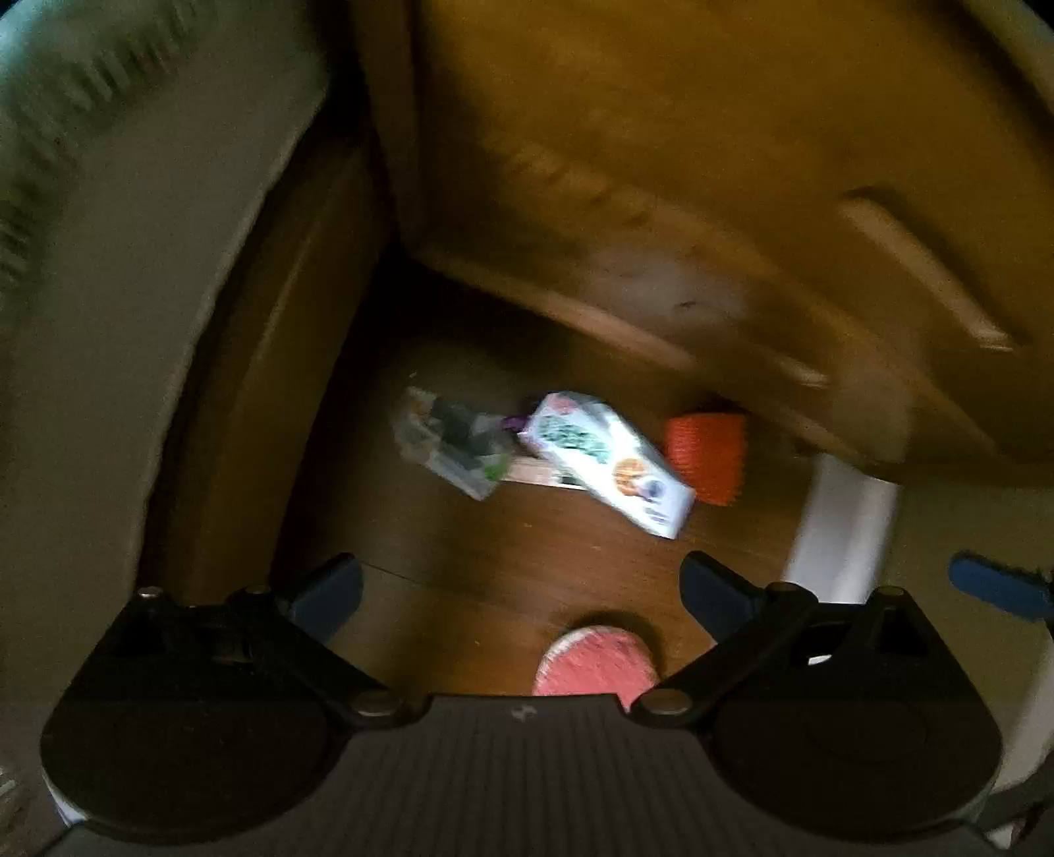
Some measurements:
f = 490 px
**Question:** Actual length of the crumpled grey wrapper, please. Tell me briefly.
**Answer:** Physically, the crumpled grey wrapper is about 121 mm in length.

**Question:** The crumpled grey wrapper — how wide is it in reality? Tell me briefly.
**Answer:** From the image, the width of the crumpled grey wrapper is estimated at 69 mm.

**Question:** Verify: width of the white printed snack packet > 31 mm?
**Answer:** Yes

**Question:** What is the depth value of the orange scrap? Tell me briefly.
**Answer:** The orange scrap sits 481 mm from the camera.

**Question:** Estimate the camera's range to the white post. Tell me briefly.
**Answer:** The z-distance from the camera to the white post is 467 mm.

